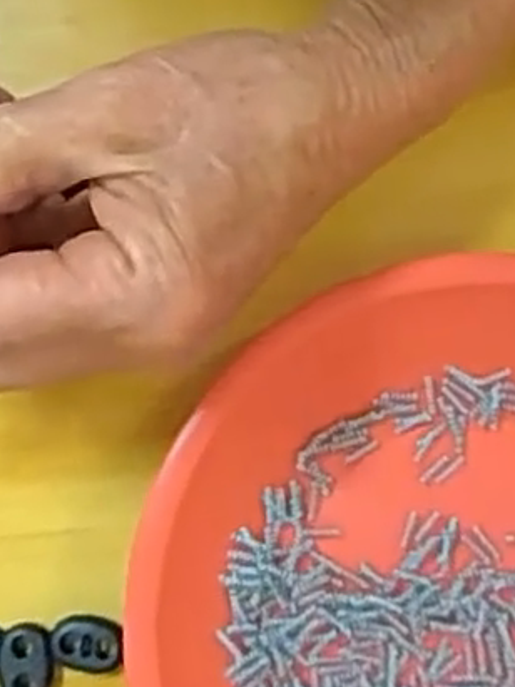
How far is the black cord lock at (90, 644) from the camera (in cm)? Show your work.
Edge pixels: (50, 644), (121, 644)
Physical size ≈ 2.0 cm
Apparent size = 121 - 50 = 71 px
Focal length ≈ 1080 px
Distance from the camera = focal length × physical size / apparent size = 1080 × 2.0 / 71 = 30.4 cm
